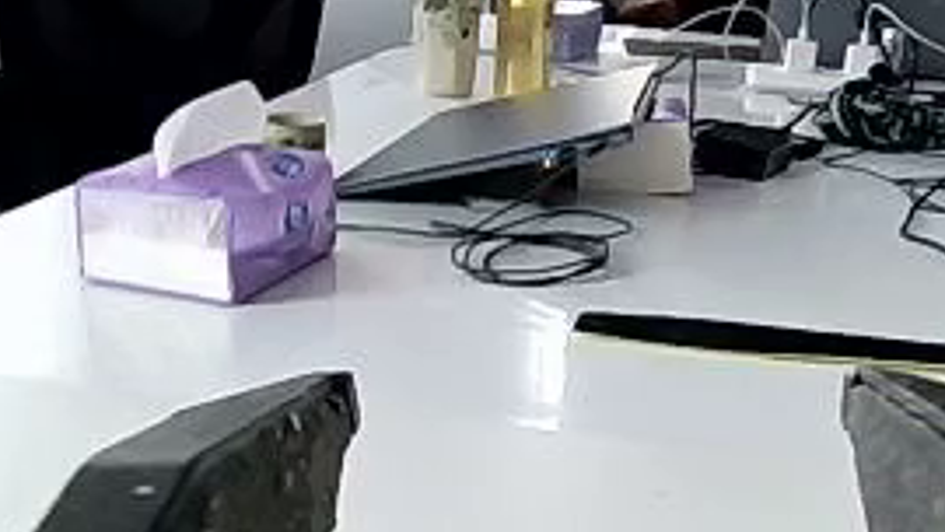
**Would a 0.1 meters gap between the fingers be wide enough for the purple tissue box near (x=211, y=229)? (Y/N)**
Y

**Which way does the purple tissue box near (x=211, y=229) need to move, left or right, to be horizontally centred in the photo?**
right

